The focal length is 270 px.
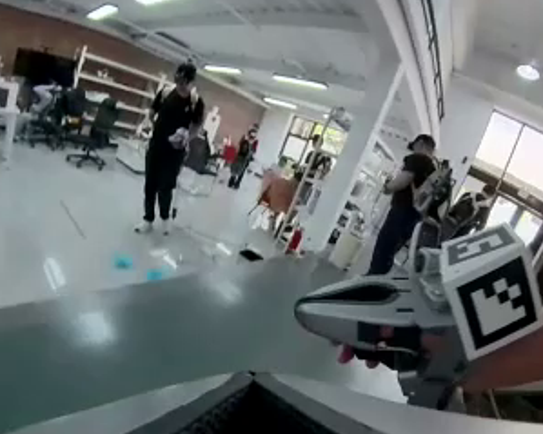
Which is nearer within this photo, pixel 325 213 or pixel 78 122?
pixel 325 213

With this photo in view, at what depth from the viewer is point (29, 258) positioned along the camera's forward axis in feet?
5.108

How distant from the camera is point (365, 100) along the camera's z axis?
2.894 meters

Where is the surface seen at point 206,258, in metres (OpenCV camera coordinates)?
(-0.651, 0.416, 2.652)

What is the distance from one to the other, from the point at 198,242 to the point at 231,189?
10.261ft

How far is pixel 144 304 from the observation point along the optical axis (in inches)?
51.44

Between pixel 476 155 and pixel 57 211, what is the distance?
8451 millimetres

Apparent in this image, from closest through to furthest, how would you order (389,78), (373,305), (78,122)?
1. (373,305)
2. (389,78)
3. (78,122)

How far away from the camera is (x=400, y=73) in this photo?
2.772 m

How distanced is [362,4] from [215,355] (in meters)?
2.757

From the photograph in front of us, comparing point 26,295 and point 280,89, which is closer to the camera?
point 26,295

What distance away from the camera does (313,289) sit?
7.504 feet

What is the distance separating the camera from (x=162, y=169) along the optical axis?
8.260 ft

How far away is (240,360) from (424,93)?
4471 millimetres

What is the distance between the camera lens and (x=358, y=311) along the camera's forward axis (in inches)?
8.37

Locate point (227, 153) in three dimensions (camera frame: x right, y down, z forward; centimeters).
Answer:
(-103.6, -154.4, 648.2)

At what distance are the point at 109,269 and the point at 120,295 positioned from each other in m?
0.739

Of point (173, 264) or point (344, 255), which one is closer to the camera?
point (173, 264)

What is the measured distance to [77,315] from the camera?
40.50 inches

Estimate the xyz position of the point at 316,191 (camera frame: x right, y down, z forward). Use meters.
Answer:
(0.617, -0.348, 3.713)

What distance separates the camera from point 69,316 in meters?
1.000

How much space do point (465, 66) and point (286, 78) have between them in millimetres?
4868

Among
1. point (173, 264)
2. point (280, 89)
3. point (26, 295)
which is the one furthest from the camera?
point (280, 89)
